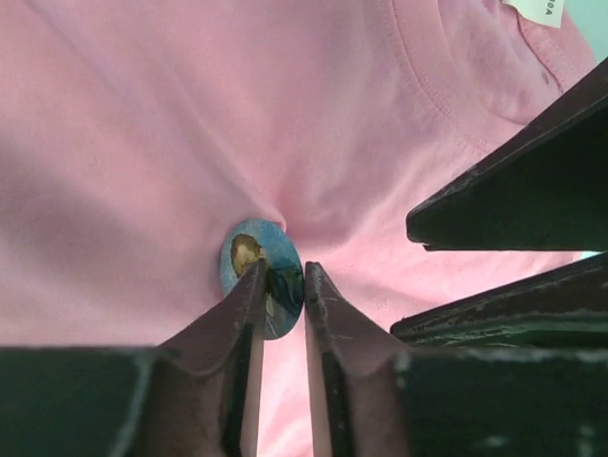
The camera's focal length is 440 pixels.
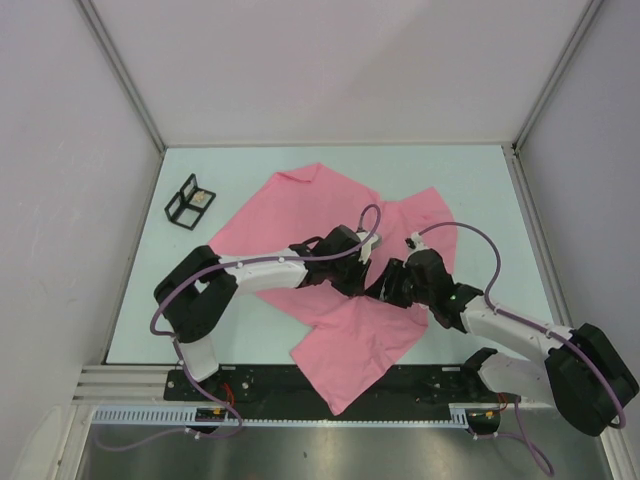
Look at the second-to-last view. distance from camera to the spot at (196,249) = 16.2 cm
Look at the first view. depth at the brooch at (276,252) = 14.8 cm
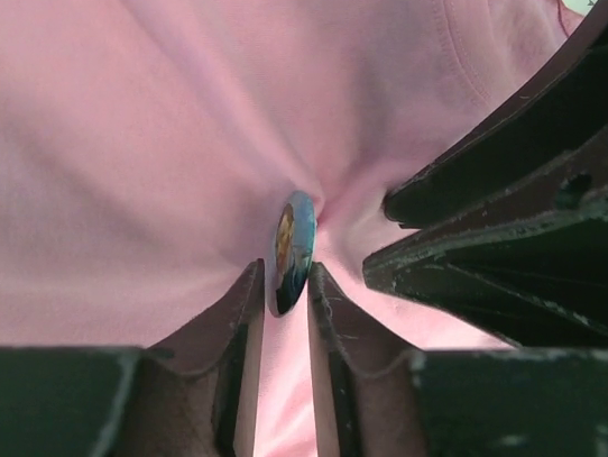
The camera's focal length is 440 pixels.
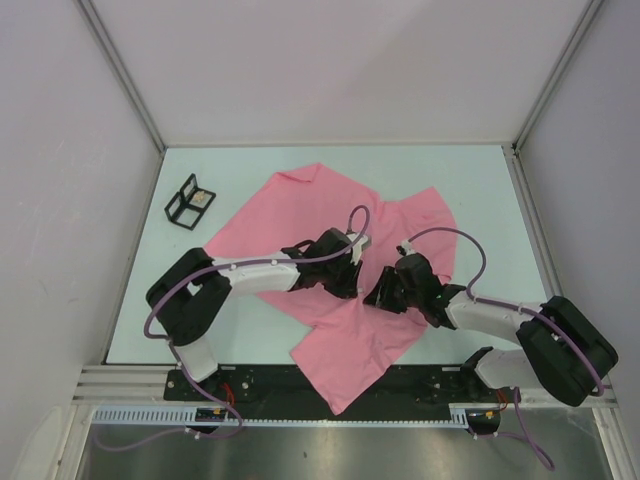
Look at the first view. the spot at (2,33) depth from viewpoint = 12.6 cm
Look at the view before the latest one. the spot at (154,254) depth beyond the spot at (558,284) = 3.5 cm
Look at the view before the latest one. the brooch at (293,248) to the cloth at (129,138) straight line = 6.4 cm
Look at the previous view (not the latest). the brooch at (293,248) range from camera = 14.2 cm
